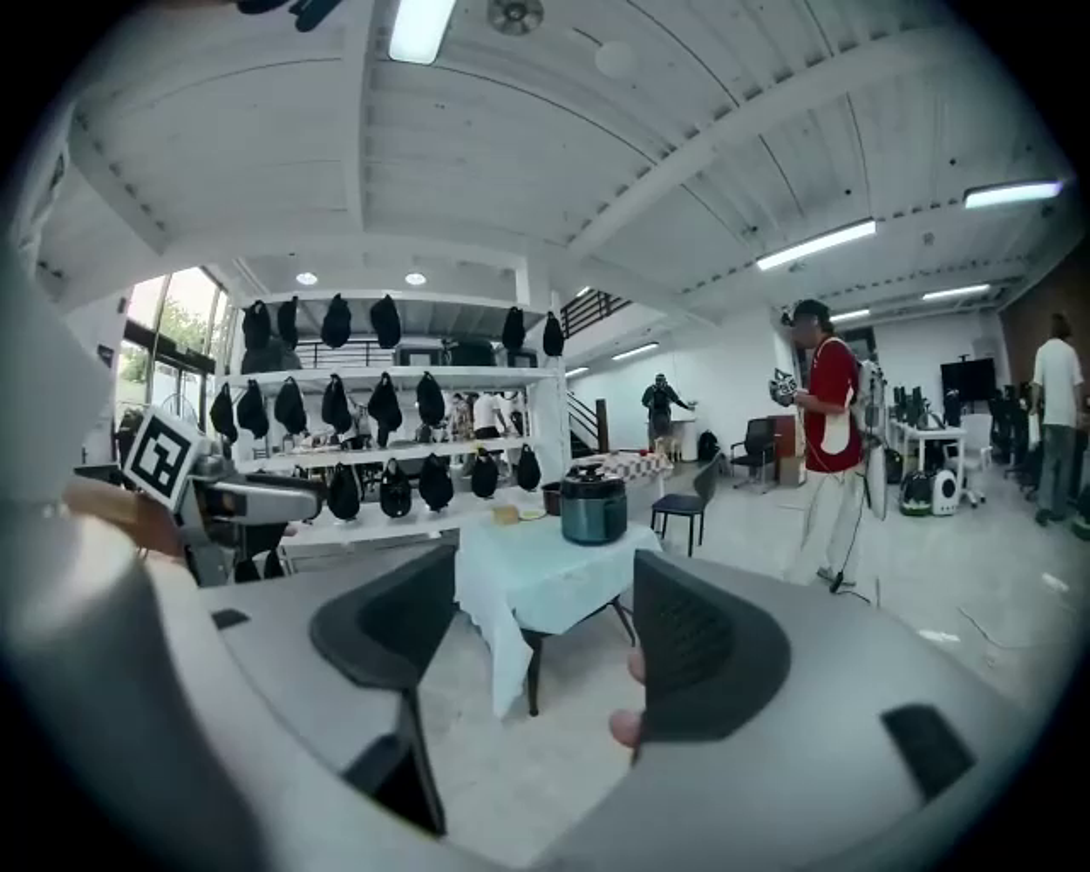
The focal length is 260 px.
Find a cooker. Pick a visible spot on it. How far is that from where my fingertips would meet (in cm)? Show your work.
Where the fingertips would meet: at (526, 549), depth ≈ 10.7 cm
Cooker: at (595, 510), depth ≈ 84.7 cm
Ahead = object depth − fingertip depth = 84.7 − 10.7 = 74.0 cm
Right of the fingertips ≈ 18.7 cm
Down from the fingertips ≈ 22.6 cm
Distance = √(ahead² + right² + down²) = √(74.0² + 18.7² + 22.6²) = 79.6 cm
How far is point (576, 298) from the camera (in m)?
5.48
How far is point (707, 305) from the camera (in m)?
3.54
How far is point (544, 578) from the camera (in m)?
0.69
